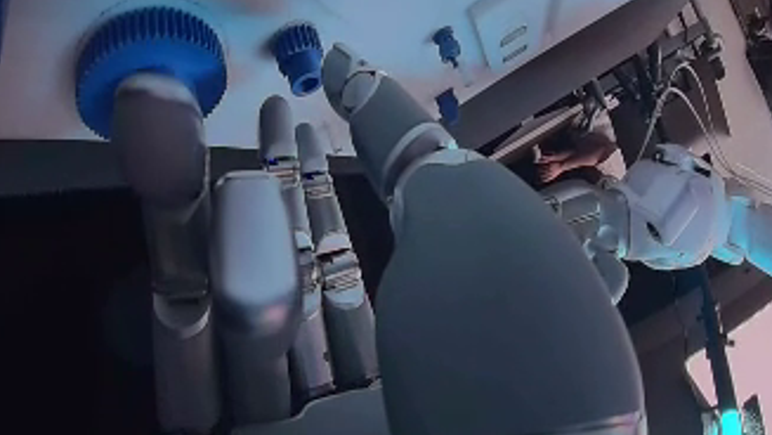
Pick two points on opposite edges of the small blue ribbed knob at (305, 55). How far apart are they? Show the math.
True size ≈ 2.1 cm
Edges: (279, 70), (323, 46)
Size in pixels = √((323 - 279)² + (70 - 46)²) = 50 px
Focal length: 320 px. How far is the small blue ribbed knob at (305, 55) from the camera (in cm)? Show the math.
Depth = focal length · true size / size in pixels = 320 · 2.1 / 50 = 13.4 cm
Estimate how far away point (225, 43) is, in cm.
11.6
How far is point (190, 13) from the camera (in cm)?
9.3
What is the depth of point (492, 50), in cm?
22.7
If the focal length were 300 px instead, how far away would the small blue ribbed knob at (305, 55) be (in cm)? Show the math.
Depth = focal length · true size / size in pixels = 300 · 2.1 / 50 = 12.6 cm
